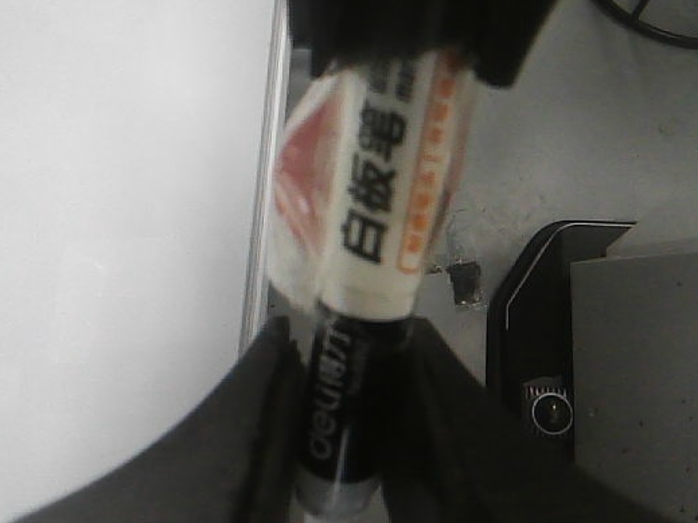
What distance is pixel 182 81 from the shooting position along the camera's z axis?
13.96 inches

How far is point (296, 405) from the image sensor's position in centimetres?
10.8

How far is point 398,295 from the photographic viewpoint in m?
0.104

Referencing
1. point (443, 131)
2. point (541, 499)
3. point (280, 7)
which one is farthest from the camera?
point (280, 7)

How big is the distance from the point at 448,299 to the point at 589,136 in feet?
1.173

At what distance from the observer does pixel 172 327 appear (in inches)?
13.57

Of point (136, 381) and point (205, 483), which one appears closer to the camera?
point (205, 483)

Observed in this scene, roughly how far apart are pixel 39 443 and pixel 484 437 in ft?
0.853

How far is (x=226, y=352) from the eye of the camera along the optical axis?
0.373 m

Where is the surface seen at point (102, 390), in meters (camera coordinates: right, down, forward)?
(-0.114, 0.059, 0.313)

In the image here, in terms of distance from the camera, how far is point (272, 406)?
3.56 inches

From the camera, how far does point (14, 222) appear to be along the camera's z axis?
282mm

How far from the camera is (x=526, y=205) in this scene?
3.481 feet

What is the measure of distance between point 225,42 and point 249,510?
357mm

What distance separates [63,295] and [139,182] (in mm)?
67

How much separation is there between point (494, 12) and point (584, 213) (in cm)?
103.5

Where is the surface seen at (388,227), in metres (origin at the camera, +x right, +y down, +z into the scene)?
(0.006, -0.005, 0.099)

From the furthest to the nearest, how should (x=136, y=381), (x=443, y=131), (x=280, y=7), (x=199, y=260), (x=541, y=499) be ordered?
(x=280, y=7) > (x=199, y=260) > (x=136, y=381) > (x=443, y=131) > (x=541, y=499)

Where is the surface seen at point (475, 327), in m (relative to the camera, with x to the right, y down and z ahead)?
(0.196, 0.101, 1.032)

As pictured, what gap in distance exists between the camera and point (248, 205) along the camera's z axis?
390mm

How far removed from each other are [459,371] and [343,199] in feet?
0.104

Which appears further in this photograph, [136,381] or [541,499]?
[136,381]

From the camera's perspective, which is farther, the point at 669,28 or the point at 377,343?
the point at 669,28
